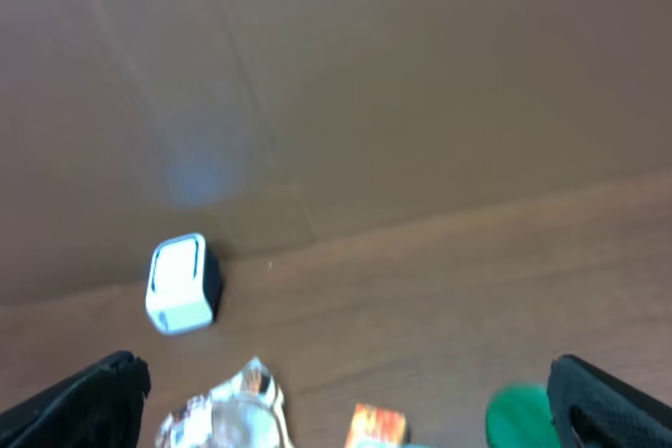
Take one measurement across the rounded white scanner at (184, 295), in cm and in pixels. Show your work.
True size ≈ 14.7 cm
Edges: (184, 235), (184, 331)
Size in pixels = 331 - 235 = 96 px
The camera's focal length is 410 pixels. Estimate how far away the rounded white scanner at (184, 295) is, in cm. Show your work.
Distance = focal length × true size / size in pixels = 410 × 14.7 / 96 = 62.8 cm
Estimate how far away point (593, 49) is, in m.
0.507
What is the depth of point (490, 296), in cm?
51.0
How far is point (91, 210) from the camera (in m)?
0.677
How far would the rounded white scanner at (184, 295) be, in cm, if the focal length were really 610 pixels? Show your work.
Distance = focal length × true size / size in pixels = 610 × 14.7 / 96 = 93.4 cm
